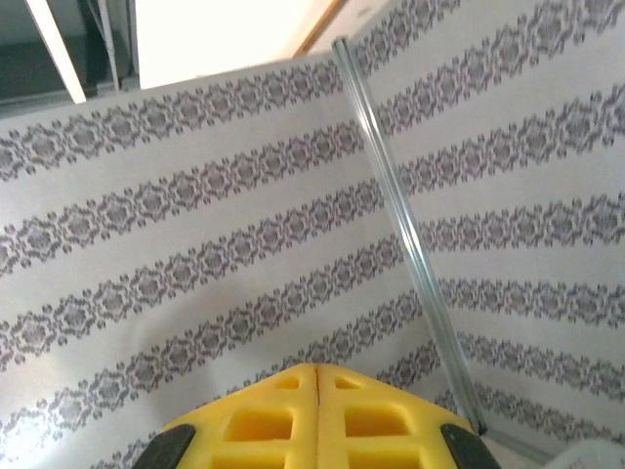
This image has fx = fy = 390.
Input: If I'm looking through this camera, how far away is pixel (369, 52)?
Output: ~78.5 centimeters
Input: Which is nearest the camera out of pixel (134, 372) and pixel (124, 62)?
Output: pixel (134, 372)
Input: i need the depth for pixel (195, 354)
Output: ~68.9 centimeters
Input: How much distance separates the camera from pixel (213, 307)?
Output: ~70.5 centimeters
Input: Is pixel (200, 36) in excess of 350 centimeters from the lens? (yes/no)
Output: no
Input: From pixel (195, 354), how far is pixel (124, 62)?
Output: ~356.9 centimeters
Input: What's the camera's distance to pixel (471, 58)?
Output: ~60.7 centimeters
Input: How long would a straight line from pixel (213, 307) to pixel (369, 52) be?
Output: ~59.6 centimeters
